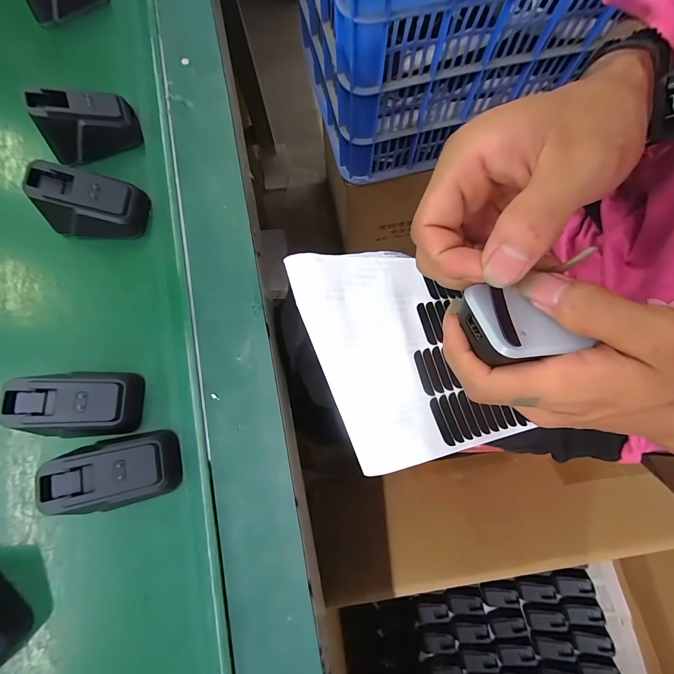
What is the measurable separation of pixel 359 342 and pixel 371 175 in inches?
19.83

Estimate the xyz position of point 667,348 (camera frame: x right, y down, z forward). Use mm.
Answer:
(137, 5, 130)

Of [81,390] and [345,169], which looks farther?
[345,169]

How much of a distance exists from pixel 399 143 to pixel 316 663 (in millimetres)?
685

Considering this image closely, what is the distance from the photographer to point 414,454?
0.22 m

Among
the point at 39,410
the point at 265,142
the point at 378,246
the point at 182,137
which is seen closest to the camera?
the point at 39,410

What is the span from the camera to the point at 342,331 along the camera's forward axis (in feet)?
0.81

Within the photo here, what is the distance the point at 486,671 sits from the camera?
560 millimetres

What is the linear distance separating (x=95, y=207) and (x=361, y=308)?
0.21 metres

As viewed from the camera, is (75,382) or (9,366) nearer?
(75,382)

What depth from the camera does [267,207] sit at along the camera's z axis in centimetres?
107.0

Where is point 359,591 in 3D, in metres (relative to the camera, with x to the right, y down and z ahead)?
(0.033, 0.350, 0.434)

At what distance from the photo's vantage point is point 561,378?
0.14 metres

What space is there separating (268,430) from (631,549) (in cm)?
54.8

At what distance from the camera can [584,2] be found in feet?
1.41

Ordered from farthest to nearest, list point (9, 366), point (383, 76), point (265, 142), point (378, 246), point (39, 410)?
point (265, 142)
point (378, 246)
point (383, 76)
point (9, 366)
point (39, 410)

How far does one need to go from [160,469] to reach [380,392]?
0.506 feet

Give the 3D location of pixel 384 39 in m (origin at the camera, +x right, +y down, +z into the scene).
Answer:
(0.061, -0.367, 0.419)

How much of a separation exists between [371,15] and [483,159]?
0.38m

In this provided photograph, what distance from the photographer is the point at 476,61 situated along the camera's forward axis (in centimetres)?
47.8

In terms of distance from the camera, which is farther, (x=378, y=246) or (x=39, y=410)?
(x=378, y=246)

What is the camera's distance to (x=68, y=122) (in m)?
0.27

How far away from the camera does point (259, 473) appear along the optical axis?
216mm
